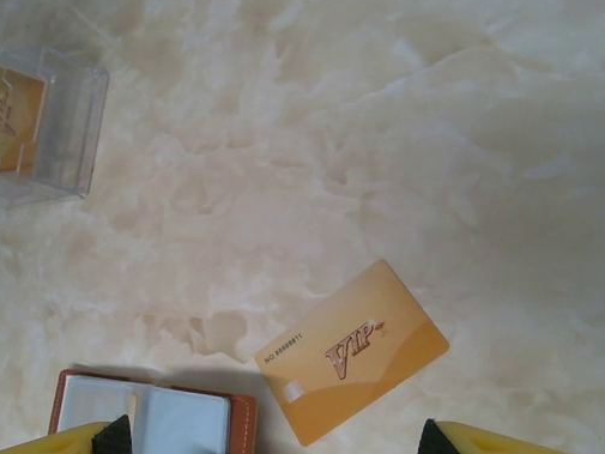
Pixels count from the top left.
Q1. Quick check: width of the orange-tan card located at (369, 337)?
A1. Approximately 2.1 inches

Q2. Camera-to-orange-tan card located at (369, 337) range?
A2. Approximately 8.9 inches

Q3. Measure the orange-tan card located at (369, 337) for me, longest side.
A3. Approximately 3.4 inches

